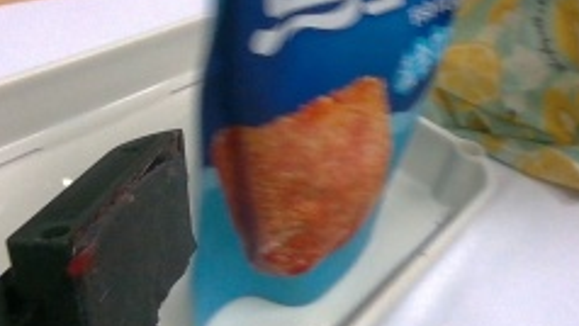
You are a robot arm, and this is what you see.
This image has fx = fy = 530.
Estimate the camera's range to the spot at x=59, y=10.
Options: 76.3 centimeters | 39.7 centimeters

39.7 centimeters

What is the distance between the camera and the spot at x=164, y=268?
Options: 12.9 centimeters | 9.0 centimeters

9.0 centimeters

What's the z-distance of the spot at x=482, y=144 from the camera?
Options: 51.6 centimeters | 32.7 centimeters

32.7 centimeters

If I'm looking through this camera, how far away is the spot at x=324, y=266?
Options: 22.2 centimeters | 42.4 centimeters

22.2 centimeters

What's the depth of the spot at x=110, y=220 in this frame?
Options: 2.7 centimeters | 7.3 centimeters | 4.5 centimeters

7.3 centimeters

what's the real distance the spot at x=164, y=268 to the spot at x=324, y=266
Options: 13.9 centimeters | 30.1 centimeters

13.9 centimeters

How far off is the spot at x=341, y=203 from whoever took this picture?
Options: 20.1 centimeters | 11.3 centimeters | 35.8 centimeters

20.1 centimeters

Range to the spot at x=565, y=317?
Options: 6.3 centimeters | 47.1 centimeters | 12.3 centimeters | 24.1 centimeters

24.1 centimeters

